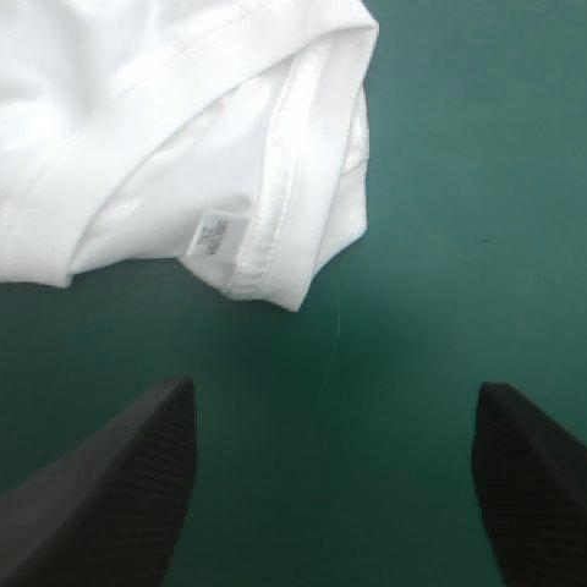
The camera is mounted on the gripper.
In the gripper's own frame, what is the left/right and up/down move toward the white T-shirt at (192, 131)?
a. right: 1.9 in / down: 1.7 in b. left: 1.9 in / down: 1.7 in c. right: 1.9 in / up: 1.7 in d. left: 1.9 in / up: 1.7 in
d
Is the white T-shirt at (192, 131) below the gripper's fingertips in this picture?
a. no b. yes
a
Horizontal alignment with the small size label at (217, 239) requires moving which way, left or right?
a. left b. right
a
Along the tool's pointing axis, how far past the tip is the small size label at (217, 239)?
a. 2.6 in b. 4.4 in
a
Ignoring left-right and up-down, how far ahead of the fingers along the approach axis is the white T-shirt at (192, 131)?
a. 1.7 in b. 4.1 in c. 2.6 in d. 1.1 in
b
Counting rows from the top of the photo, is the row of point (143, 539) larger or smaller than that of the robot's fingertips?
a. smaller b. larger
b
